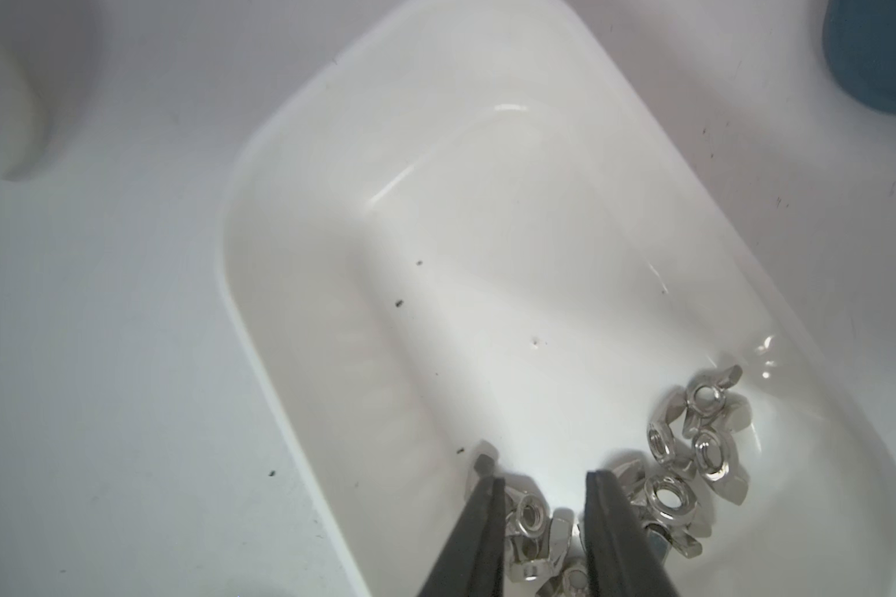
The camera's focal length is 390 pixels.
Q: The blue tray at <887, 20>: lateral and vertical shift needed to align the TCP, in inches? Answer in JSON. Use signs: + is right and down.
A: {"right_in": 6.3, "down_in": -3.9}
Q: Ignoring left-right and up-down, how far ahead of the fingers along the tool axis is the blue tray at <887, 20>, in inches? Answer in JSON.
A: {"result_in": 5.2}
